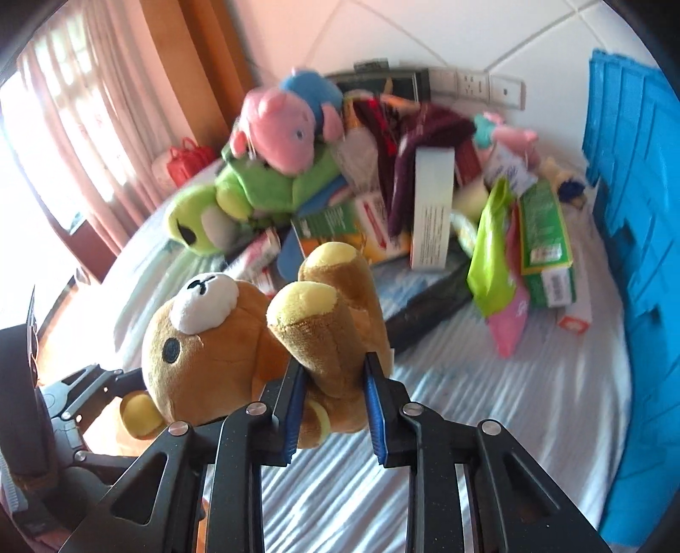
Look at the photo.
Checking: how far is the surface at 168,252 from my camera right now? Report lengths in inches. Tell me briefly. Close to 16.3 in.
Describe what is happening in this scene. A black two-fingered gripper is holding a brown plush bear by its legs above a pale, shiny sheet. Behind it is a cluttered pile of soft toys, boxes and packets against a light wall. A curtained window lets in bright light on the left, and a blue plastic panel stands on the right.
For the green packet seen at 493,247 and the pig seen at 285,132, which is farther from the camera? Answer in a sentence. The pig is farther.
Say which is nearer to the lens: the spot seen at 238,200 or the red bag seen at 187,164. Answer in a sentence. The spot seen at 238,200 is in front.
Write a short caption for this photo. A gripper lifts a brown teddy bear in front of a heap of toys and boxes.
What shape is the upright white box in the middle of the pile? A tall rectangular box
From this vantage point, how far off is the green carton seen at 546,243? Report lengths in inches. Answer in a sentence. It's roughly 7.0 in from the lens.
